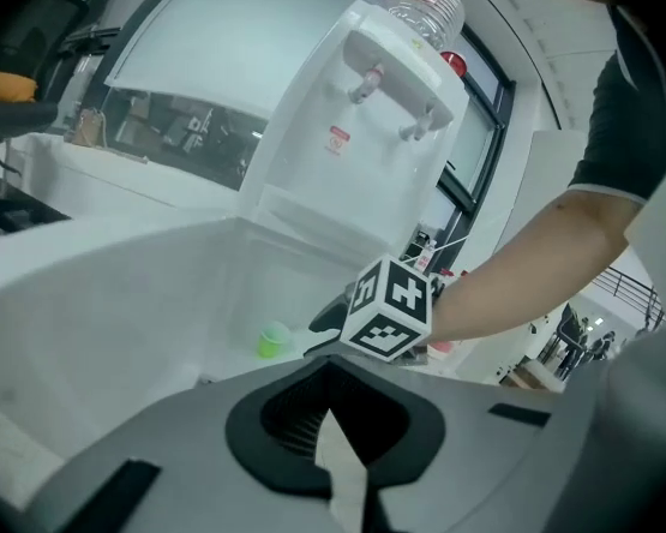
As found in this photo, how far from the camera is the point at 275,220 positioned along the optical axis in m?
0.238

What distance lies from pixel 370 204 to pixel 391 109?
0.562 ft

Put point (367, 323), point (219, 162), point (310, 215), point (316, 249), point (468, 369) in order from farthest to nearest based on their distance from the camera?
1. point (468, 369)
2. point (219, 162)
3. point (316, 249)
4. point (310, 215)
5. point (367, 323)

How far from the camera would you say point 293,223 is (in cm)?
24.6

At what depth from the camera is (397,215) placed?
0.323 meters

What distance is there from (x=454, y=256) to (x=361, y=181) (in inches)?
49.34

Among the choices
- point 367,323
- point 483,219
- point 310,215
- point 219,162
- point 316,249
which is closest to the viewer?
point 367,323

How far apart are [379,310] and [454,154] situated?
1.449 meters

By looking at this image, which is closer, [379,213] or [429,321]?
[429,321]

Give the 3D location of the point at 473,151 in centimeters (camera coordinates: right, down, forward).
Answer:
(107.0, -86.7, 105.9)

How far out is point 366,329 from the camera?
0.169 meters

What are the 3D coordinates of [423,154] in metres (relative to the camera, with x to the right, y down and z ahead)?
(0.169, -0.208, 0.291)

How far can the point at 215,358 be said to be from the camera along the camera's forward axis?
0.357 metres

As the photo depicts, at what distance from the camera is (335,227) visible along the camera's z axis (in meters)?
0.259

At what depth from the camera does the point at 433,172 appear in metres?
0.302

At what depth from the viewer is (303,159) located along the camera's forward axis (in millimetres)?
241

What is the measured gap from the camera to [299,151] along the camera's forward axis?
0.770 feet

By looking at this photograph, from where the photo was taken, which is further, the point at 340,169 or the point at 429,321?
the point at 340,169

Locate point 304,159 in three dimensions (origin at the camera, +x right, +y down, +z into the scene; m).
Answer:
(-0.041, -0.158, 0.242)

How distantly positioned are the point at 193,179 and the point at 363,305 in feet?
2.831

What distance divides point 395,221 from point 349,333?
23.5 cm

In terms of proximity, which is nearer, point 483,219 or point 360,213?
point 360,213

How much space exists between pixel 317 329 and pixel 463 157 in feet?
5.032
